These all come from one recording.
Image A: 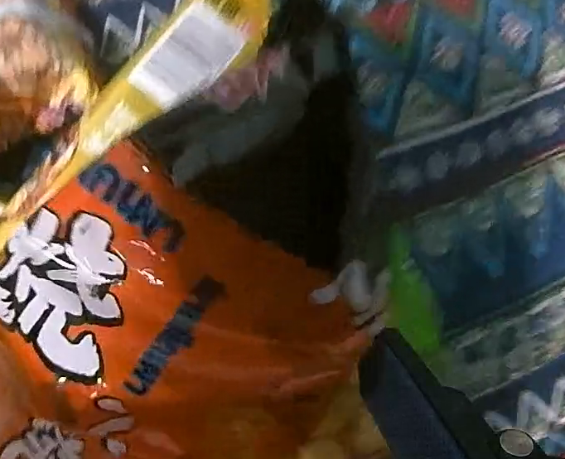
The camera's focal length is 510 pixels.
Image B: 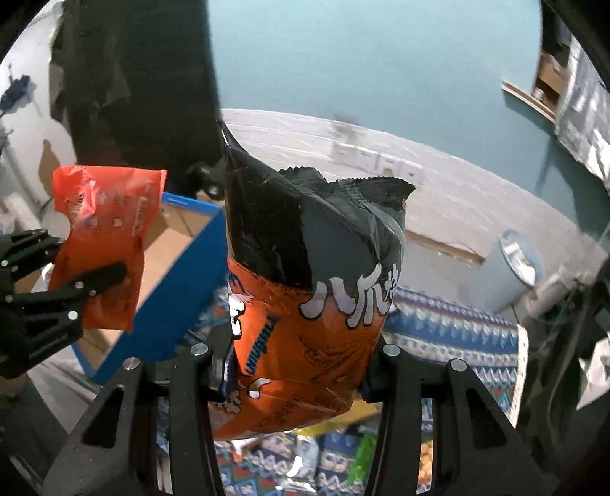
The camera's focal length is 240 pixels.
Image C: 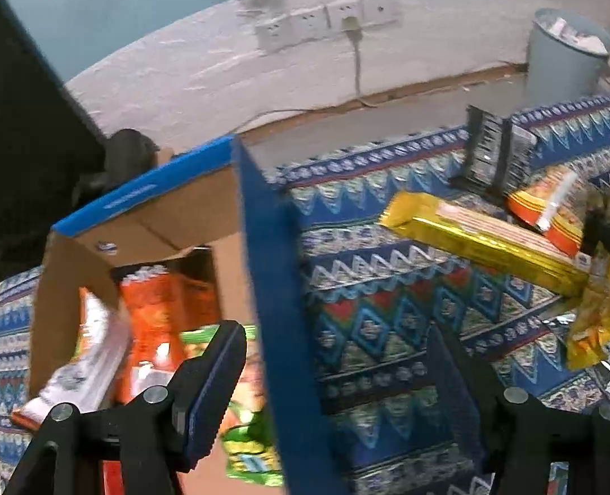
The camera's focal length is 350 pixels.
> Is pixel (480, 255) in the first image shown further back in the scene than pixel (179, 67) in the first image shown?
yep
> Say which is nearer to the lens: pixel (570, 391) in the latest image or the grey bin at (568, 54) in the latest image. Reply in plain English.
pixel (570, 391) in the latest image
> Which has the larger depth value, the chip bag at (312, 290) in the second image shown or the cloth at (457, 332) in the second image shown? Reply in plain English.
It's the cloth.
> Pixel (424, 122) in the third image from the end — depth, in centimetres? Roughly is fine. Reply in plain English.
Roughly 20 cm.
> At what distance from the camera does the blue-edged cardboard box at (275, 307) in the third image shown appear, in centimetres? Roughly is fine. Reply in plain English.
20 cm.
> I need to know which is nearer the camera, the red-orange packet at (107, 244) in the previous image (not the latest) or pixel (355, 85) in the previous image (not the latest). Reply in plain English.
The red-orange packet at (107, 244) in the previous image (not the latest) is closest.
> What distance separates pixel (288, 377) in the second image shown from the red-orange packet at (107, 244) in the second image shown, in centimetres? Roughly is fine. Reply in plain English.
Roughly 17 cm.
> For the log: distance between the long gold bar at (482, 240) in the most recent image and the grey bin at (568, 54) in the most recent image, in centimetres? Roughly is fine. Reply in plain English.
Roughly 70 cm.
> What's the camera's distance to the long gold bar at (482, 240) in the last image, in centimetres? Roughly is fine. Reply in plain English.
It's 26 cm away.
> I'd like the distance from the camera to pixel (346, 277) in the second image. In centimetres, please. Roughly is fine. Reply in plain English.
Roughly 7 cm.
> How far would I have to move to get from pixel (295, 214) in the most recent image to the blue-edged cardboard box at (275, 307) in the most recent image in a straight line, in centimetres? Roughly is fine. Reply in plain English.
Approximately 14 cm.
